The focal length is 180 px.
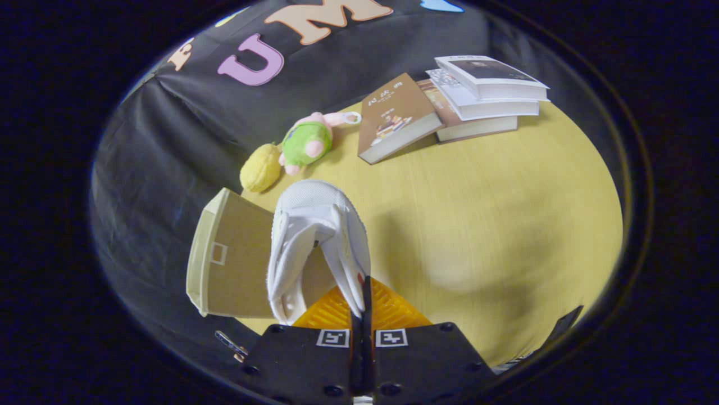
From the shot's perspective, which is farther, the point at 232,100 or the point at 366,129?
the point at 232,100

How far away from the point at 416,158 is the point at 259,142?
2.955 ft

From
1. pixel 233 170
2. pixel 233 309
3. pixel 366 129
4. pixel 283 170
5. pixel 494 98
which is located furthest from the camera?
pixel 233 170

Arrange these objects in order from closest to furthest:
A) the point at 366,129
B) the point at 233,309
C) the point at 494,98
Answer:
the point at 494,98
the point at 233,309
the point at 366,129

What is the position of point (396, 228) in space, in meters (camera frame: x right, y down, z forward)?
(0.049, 0.032, 0.272)

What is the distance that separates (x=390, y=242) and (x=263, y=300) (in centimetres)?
27.4

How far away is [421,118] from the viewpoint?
0.805ft

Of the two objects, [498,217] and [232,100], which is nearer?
[498,217]

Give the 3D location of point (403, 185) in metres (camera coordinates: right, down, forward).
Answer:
(0.066, -0.047, 0.301)

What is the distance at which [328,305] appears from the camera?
10.2cm

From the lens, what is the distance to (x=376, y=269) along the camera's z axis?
257 millimetres

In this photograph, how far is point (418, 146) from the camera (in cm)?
32.2

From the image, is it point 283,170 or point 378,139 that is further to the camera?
point 283,170

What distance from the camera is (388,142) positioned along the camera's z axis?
0.299 meters

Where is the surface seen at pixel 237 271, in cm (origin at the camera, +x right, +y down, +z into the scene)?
(-22.3, 12.6, 25.2)

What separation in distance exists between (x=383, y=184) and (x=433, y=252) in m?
0.160

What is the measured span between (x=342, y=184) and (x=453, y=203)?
222mm

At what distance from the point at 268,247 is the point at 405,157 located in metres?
0.336

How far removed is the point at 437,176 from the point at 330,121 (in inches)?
11.91

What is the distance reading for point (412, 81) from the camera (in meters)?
0.307

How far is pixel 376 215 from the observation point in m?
0.301

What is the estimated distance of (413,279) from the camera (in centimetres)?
22.6

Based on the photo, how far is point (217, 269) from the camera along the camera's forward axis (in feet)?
0.708
